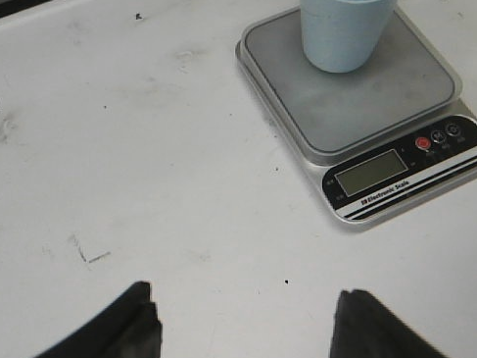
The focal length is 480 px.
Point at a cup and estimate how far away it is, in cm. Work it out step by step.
Pixel: (342, 25)
Edge pixels: (302, 34), (381, 34)
Span in the image = 381 - 302 = 79 px
Real span ≈ 5.9 cm
Distance = focal length × real span / span in the image = 480 × 5.9 / 79 = 35.8 cm
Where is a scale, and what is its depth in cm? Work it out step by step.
Pixel: (383, 135)
Edge pixels: (291, 145), (438, 54)
Span in the image = √((438 - 291)² + (145 - 54)²) = 173 px
Real span ≈ 14.5 cm
Distance = focal length × real span / span in the image = 480 × 14.5 / 173 = 40.2 cm
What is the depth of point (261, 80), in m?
0.399
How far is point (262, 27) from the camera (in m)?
0.415
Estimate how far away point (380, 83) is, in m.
0.389
